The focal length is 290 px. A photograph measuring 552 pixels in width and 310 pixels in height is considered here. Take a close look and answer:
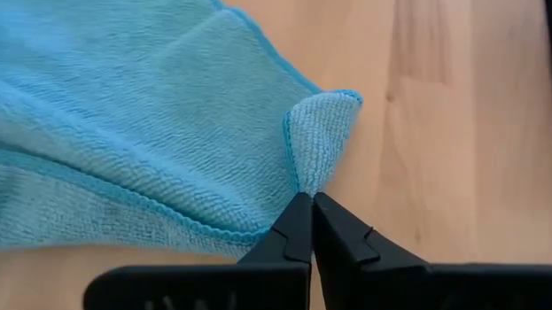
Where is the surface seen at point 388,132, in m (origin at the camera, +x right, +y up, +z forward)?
(0.057, 0.011, 0.144)

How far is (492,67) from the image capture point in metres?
0.161

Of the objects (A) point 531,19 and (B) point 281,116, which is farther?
(A) point 531,19

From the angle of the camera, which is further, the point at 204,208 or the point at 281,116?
the point at 281,116

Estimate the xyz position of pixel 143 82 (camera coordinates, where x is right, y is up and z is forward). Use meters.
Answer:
(-0.067, 0.036, 0.145)

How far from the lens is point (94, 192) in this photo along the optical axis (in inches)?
4.84

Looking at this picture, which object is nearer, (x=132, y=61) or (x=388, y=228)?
(x=388, y=228)

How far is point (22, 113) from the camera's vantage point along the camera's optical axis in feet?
0.408

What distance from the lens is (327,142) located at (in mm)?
131

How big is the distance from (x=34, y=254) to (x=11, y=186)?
1.20 inches

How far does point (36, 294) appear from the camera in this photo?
11.4 centimetres

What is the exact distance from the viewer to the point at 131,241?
12.0 centimetres

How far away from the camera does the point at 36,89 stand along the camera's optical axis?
5.41 inches

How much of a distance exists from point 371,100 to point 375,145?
26mm

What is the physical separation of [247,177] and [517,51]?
6.88 inches

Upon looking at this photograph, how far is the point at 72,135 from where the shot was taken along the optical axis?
12.5 centimetres

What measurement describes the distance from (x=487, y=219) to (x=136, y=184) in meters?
0.160

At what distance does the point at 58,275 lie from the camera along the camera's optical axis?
11.6cm

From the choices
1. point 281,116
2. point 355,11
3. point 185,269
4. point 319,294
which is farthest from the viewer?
point 355,11

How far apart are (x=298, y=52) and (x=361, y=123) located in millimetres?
53

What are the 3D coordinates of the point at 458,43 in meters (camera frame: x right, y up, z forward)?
(0.107, 0.065, 0.166)

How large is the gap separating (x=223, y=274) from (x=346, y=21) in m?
0.169

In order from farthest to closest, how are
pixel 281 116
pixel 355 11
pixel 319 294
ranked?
pixel 355 11, pixel 281 116, pixel 319 294
